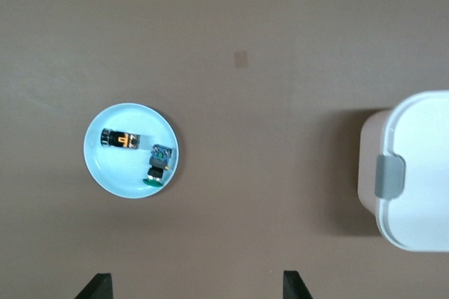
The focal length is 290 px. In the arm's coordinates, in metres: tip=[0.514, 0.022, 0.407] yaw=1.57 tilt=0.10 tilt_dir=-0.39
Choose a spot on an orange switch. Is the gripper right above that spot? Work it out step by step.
Orange switch: pixel (122, 139)
Where the gripper would land: (220, 162)
Gap right in the picture ≈ -0.179 m
Gap up in the picture ≈ 0.050 m
Picture right, in the arm's axes = (cos(yaw), sin(yaw)) = (cos(1.57), sin(1.57)) = (0.001, 1.000)
Picture up, in the arm's axes = (-sin(yaw), cos(yaw)) = (-1.000, 0.001)
Move = gap right × picture right + gap up × picture up = -0.179 × (0.001, 1.000) + 0.050 × (-1.000, 0.001) = (-0.050, -0.179) m
New position = tip + move = (0.514, 0.022) + (-0.050, -0.179) = (0.464, -0.157) m
Length of the move = √((-0.050)² + (-0.179)²) = 0.186 m
Lined up (within 0.02 m)? 0.186 ≥ 0.02, so no
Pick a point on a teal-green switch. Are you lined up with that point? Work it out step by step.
Teal-green switch: pixel (156, 165)
Where the gripper would land: (220, 162)
Gap right in the picture ≈ -0.119 m
Gap up in the picture ≈ 0.001 m
Picture right, in the arm's axes = (cos(yaw), sin(yaw)) = (cos(1.57), sin(1.57)) = (0.001, 1.000)
Picture up, in the arm's axes = (-sin(yaw), cos(yaw)) = (-1.000, 0.001)
Move = gap right × picture right + gap up × picture up = -0.119 × (0.001, 1.000) + 0.001 × (-1.000, 0.001) = (-0.001, -0.119) m
New position = tip + move = (0.514, 0.022) + (-0.001, -0.119) = (0.513, -0.097) m
Length of the move = √((-0.001)² + (-0.119)²) = 0.119 m
Lined up (within 0.02 m)? 0.119 ≥ 0.02, so no
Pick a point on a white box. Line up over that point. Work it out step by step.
White box: pixel (425, 180)
Where the gripper would land: (220, 162)
Gap right in the picture ≈ 0.295 m
Gap up in the picture ≈ -0.004 m
Picture right, in the arm's axes = (cos(yaw), sin(yaw)) = (cos(1.57), sin(1.57)) = (0.001, 1.000)
Picture up, in the arm's axes = (-sin(yaw), cos(yaw)) = (-1.000, 0.001)
Move = gap right × picture right + gap up × picture up = 0.295 × (0.001, 1.000) + (-0.004) × (-1.000, 0.001) = (0.004, 0.295) m
New position = tip + move = (0.514, 0.022) + (0.004, 0.295) = (0.518, 0.317) m
Length of the move = √(0.004² + 0.295²) = 0.295 m
Lined up before the move (within 0.02 m)? 0.295 ≥ 0.02, so no
